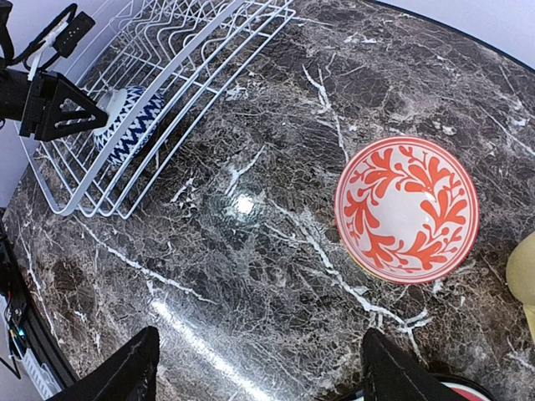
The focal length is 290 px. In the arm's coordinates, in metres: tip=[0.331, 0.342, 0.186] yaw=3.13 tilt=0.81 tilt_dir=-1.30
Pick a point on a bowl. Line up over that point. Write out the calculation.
Bowl: pixel (407, 208)
Spot straight below the gripper: (313, 312)
Gap right in the image ≈ 0.091 m
Gap up in the image ≈ 0.086 m
Image right, in the arm's axes = (cos(yaw), sin(yaw)) = (cos(3.13), sin(3.13)) = (-1.000, 0.012)
Image up, in the arm's axes = (-sin(yaw), cos(yaw)) = (-0.012, -1.000)
Move = gap right × image right + gap up × image up = 0.091 × (-1.000, 0.012) + 0.086 × (-0.012, -1.000) = (-0.092, -0.085) m
New position = tip + move = (0.331, 0.342) + (-0.092, -0.085) = (0.239, 0.257) m
Distance to move = √((-0.092)² + (-0.085)²) = 0.125 m
Lined up before moving (within 0.02 m)? 0.125 ≥ 0.02, so no
